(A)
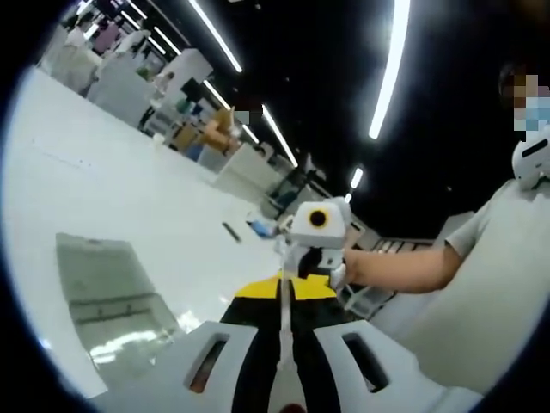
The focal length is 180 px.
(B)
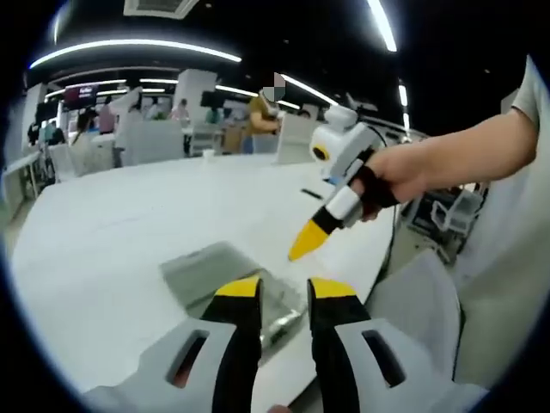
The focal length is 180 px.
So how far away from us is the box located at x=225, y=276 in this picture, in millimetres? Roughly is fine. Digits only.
304

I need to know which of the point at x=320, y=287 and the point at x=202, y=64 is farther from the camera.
point at x=202, y=64

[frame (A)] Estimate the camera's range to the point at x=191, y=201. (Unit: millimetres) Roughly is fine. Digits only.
699

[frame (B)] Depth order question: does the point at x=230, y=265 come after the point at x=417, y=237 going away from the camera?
no

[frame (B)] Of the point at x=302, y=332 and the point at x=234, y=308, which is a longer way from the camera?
point at x=302, y=332

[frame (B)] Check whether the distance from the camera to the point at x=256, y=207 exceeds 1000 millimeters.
no

